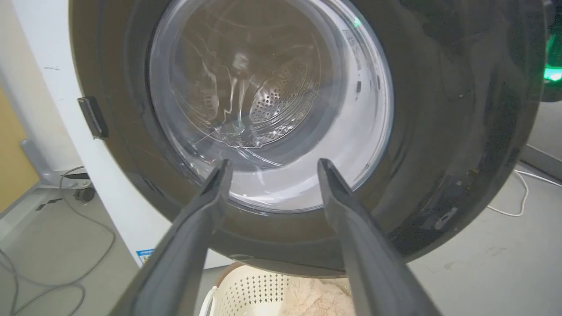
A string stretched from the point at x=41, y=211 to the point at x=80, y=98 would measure 87.2 cm.
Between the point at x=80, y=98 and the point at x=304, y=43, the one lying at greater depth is the point at x=304, y=43.
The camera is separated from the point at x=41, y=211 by 77.2 cm.
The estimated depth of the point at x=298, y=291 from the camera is 40.5 cm.
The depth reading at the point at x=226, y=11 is 30.7 cm.
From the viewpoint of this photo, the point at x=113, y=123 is 28.7 cm away.
